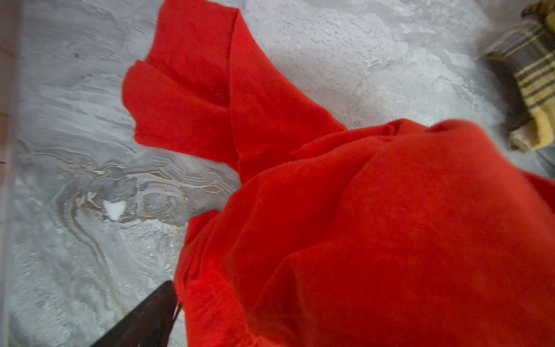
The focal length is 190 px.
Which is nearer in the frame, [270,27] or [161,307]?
[161,307]

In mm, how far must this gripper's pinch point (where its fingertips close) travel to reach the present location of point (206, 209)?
109

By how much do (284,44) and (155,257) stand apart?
0.739 ft

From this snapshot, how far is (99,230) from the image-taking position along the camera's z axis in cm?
18.4

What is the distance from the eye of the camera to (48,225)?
0.186m

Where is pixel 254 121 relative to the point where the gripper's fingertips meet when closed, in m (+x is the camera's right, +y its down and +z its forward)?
(-0.015, -0.098, 0.077)

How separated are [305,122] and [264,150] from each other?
0.140ft

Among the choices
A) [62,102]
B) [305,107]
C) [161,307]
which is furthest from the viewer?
[62,102]

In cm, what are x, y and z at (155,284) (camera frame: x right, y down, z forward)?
(-10.9, 9.2, 18.0)

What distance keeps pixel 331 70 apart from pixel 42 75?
28.5 centimetres

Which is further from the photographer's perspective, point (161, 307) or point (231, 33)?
point (231, 33)

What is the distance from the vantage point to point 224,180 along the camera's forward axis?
0.182 meters

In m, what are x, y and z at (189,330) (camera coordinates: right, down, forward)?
(-0.050, 0.086, 0.118)

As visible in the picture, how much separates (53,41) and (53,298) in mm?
234

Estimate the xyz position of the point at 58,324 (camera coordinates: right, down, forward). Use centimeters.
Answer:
(-20.0, 12.8, 18.1)

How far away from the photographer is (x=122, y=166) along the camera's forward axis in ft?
0.610

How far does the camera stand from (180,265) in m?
0.138

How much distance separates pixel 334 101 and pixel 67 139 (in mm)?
260

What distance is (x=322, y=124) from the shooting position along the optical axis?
0.169m

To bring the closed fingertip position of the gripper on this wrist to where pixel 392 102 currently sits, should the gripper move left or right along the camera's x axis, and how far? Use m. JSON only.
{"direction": "right", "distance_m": 0.114}

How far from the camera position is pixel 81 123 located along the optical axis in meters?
0.189

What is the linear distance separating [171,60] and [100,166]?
0.384 ft

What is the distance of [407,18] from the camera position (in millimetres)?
186

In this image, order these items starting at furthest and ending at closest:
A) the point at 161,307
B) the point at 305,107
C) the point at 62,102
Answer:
the point at 62,102, the point at 305,107, the point at 161,307

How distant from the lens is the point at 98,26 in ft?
0.634

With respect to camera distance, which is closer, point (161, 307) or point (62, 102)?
point (161, 307)

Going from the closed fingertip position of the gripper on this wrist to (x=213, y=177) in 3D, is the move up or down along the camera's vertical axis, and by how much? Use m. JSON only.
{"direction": "up", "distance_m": 0.051}
